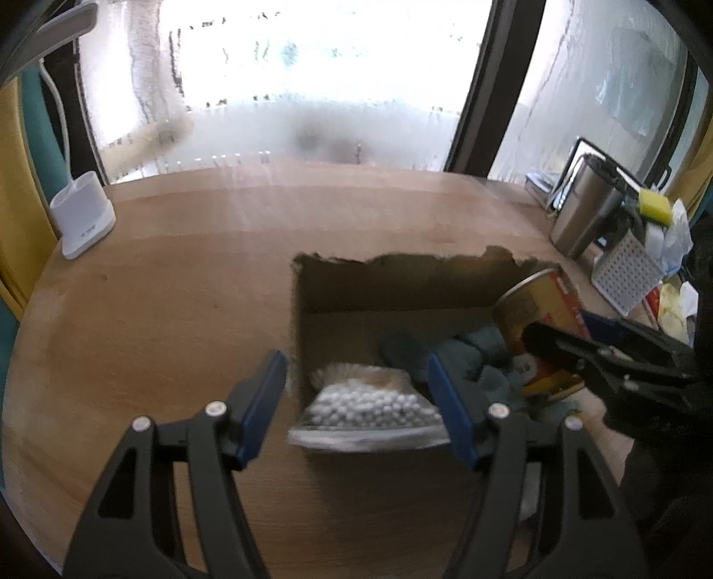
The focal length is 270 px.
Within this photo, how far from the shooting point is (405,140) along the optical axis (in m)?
0.455

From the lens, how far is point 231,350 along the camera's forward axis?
0.204 m

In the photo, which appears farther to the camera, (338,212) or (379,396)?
(338,212)

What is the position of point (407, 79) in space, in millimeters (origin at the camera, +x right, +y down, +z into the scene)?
(88, -349, 354)

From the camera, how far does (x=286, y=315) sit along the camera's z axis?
0.759ft

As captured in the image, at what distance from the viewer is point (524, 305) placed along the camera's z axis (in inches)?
5.17

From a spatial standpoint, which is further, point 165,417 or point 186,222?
point 186,222

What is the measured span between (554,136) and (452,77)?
10.57 inches

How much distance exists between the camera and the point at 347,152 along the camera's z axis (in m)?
0.461

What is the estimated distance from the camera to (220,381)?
18.6cm

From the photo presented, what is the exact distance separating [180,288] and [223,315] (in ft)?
0.200

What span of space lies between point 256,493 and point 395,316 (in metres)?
0.185

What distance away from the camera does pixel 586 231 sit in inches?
11.83

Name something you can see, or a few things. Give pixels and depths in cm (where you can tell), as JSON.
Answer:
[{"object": "white perforated basket", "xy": [626, 276]}, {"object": "steel tumbler", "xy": [584, 214], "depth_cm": 28.7}, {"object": "torn brown cardboard box", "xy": [401, 272], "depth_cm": 20.3}]

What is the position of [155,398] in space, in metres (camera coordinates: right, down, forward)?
(-0.161, 0.089, 0.164)

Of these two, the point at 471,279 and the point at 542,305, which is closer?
the point at 542,305

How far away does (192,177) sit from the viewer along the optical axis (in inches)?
13.78

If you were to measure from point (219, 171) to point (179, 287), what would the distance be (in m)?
0.229
